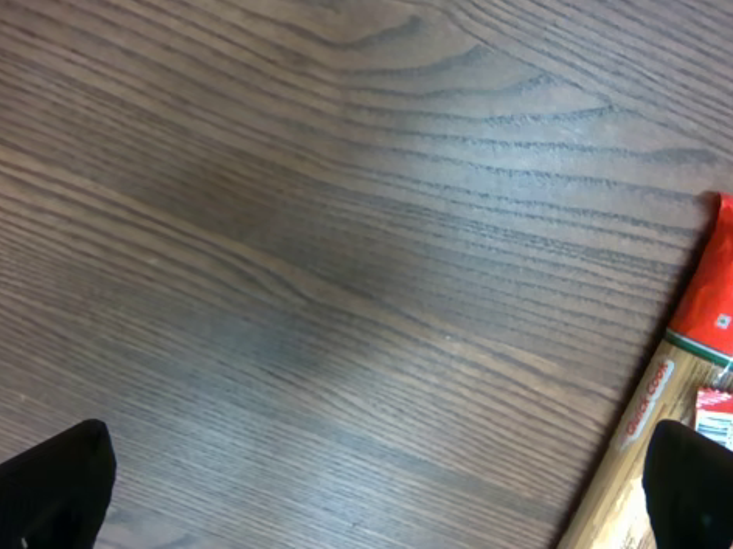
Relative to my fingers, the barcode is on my right.
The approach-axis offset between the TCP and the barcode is 9.2 cm.
